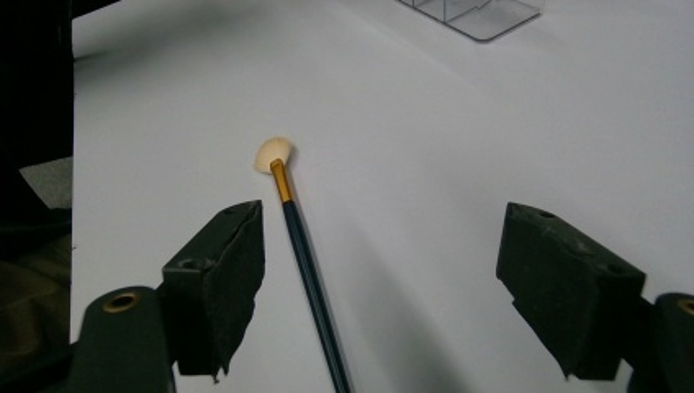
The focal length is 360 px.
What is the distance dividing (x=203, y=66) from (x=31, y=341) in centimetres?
25.1

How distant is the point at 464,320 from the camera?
14.2 cm

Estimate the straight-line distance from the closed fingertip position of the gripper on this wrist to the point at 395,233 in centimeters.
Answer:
6.4

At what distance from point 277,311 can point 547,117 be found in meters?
0.18

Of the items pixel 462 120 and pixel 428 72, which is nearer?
pixel 462 120

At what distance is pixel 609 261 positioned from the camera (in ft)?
0.22

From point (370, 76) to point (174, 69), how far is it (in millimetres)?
194

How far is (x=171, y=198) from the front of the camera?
223 mm

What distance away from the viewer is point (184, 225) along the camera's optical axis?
0.21 m

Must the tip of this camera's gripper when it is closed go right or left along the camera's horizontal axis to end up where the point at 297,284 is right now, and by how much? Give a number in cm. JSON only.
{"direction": "left", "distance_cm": 3.2}

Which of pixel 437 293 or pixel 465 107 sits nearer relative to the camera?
pixel 437 293

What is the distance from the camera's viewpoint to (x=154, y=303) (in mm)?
63

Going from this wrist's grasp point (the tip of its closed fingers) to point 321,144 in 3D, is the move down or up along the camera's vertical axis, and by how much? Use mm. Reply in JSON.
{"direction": "up", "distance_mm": 39}

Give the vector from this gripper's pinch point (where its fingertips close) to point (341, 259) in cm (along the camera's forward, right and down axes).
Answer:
(5.8, -1.1, 2.4)

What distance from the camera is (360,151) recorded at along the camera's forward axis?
0.21 m

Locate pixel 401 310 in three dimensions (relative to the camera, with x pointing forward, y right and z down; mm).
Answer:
(150, 23, 48)

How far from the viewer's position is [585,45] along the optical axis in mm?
229

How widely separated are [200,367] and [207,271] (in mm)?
20

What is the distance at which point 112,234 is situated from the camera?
21.4cm

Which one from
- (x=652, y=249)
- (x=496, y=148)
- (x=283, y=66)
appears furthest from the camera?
(x=283, y=66)

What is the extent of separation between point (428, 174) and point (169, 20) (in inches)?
14.81

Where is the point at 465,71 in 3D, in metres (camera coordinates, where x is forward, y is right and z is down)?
(0.238, 0.080, -0.084)

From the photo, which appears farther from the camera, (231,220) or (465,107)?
(465,107)

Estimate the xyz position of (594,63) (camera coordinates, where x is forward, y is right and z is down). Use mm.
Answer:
(216, 152, -82)

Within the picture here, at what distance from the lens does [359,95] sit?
246mm

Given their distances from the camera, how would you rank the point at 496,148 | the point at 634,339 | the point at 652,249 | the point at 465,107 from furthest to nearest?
the point at 465,107
the point at 496,148
the point at 652,249
the point at 634,339
